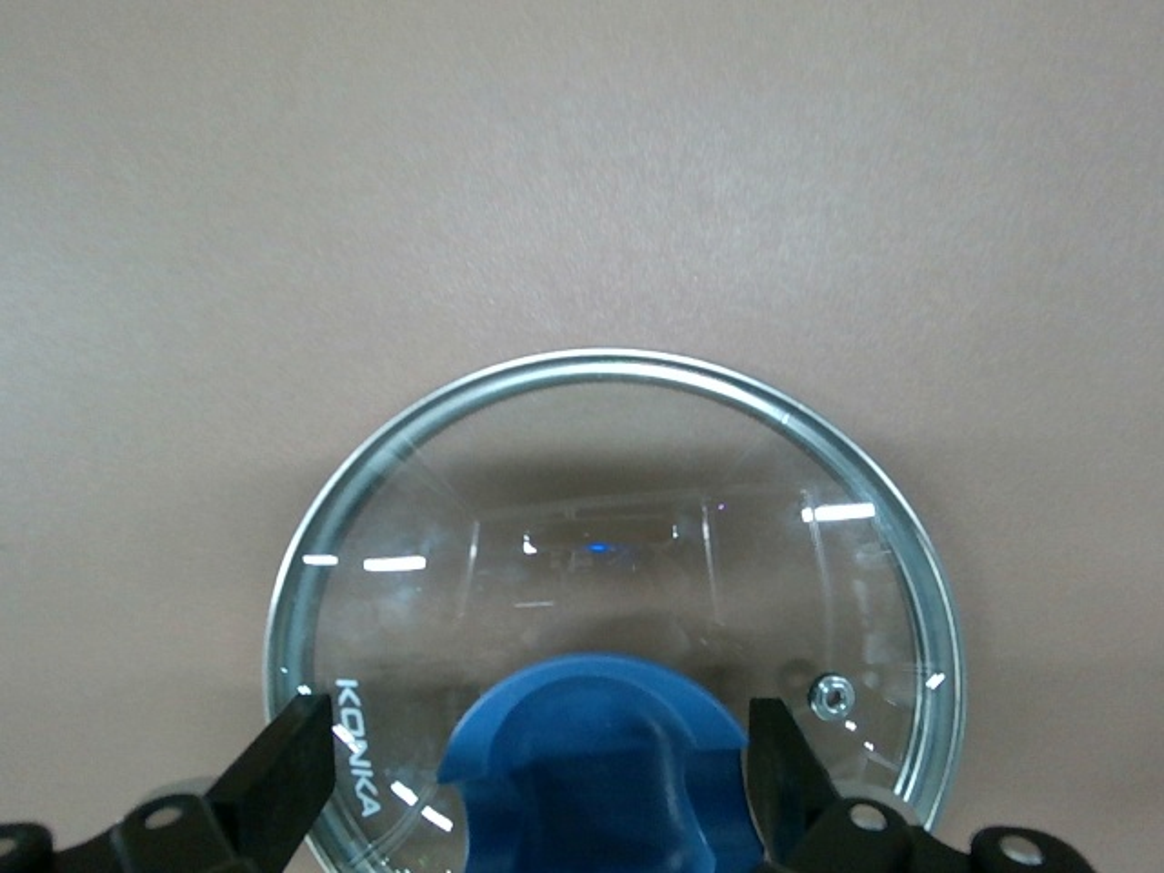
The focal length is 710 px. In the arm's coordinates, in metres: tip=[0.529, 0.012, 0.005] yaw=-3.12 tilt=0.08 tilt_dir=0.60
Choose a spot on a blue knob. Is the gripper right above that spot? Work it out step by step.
Blue knob: at (601, 762)
Spot straight below the gripper: (543, 710)
Gap right in the image ≈ 0.014 m
Gap up in the image ≈ 0.000 m
Image right, in the arm's axes = (cos(yaw), sin(yaw)) = (cos(-3.12), sin(-3.12)) = (-1.000, -0.022)
Image up, in the arm's axes = (-sin(yaw), cos(yaw)) = (0.022, -1.000)
Move = gap right × image right + gap up × image up = 0.014 × (-1.000, -0.022) + 0.000 × (0.022, -1.000) = (-0.014, 0.000) m
New position = tip + move = (0.529, 0.012) + (-0.014, 0.000) = (0.515, 0.012) m
Distance to move = √((-0.014)² + 0.000²) = 0.014 m
Lined up (within 0.02 m)? 0.014 < 0.02, so yes
